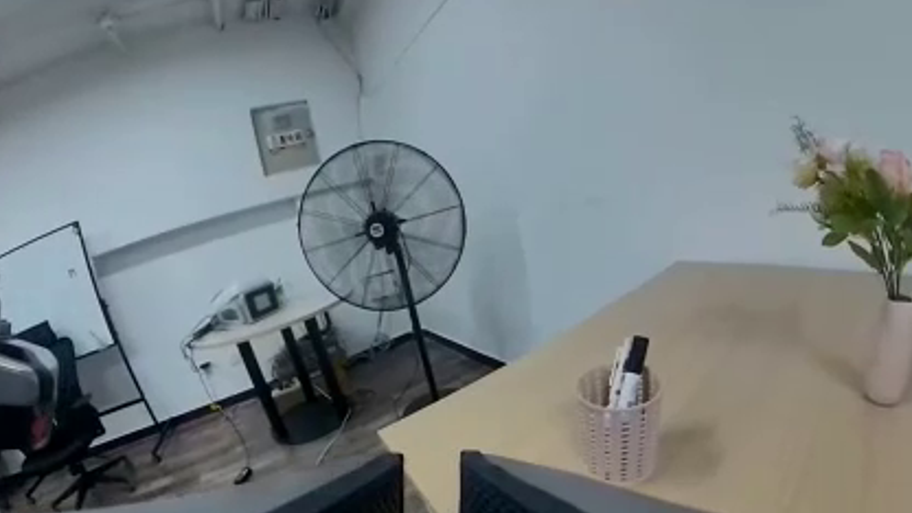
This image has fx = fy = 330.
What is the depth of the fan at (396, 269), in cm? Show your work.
Physical size ~ 67.1 cm
Opposite edges: (349, 302), (465, 223)
Size in pixels = sqrt((465 - 349)**2 + (302 - 223)**2) = 140 px
Distance = focal length * physical size / size in pixels = 330 * 67.1 / 140 = 158.2 cm
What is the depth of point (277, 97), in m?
2.36
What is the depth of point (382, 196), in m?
1.53
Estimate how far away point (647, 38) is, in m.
0.74
